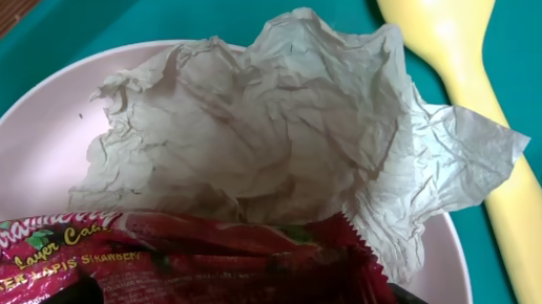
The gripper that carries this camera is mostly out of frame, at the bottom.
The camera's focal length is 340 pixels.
Operator: Distance and direction, both horizontal and vertical, from the gripper's aim to the crumpled napkin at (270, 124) (metres)? Use a full sentence.
Robot: To center the crumpled napkin on the tool axis, the gripper moves 0.01 m to the right and 0.04 m up.
Operator: Relative to the gripper's current aim, how far over and up or down is the yellow spoon (metres)? Use a full sentence.
Robot: The alignment correction needed for the yellow spoon in the end effector's frame is 0.09 m to the right and 0.01 m up.
Operator: how far left-right is the red-and-white wrapper relative to the hand
In metres, please. Use a full sentence.
Robot: The lateral offset of the red-and-white wrapper from the gripper fingertips is 0.02 m to the left.
Operator: What is the remaining forward travel for the fingers to reach the yellow spoon (metres)? Use a full sentence.
Robot: In the pointing direction, the distance still to close between the jaws and the yellow spoon is 0.02 m.
